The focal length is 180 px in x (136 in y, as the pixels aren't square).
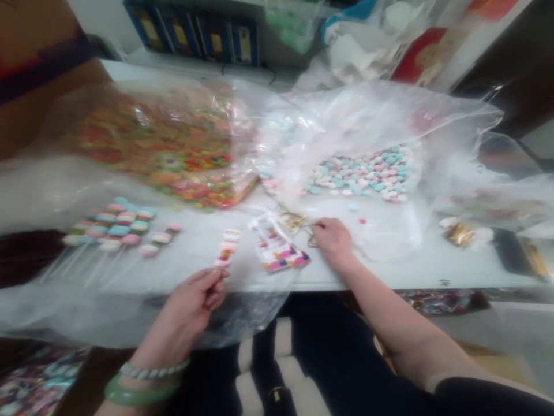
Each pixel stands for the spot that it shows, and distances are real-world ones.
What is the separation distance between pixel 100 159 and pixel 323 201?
1.831 ft

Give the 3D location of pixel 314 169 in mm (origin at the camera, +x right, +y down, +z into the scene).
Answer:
(110, -144, 517)

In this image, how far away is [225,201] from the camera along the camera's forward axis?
18.26 inches

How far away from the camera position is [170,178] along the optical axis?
19.55 inches

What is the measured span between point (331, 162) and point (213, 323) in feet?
1.859

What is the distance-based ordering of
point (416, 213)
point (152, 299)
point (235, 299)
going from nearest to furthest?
point (152, 299), point (235, 299), point (416, 213)

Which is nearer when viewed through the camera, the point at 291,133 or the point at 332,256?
the point at 332,256

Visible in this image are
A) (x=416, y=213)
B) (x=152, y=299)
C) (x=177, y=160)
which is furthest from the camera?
(x=177, y=160)

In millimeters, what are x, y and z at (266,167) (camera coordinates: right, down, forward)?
(-25, -141, 489)

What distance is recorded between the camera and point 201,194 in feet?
1.498

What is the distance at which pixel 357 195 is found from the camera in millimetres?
517

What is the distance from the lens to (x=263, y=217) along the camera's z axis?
452 millimetres

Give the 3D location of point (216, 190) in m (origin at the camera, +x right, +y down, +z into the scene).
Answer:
(-0.141, -0.056, 0.461)

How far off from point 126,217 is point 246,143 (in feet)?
1.172

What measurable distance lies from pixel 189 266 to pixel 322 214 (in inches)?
12.98

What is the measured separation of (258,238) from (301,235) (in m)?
0.101

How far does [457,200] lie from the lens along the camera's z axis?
0.462m

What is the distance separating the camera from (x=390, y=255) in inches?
15.98

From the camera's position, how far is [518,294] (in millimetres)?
593

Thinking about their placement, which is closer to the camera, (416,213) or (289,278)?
(289,278)

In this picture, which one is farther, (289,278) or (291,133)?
(291,133)

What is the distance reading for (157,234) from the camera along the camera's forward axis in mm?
405

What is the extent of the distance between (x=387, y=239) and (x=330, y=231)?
176mm
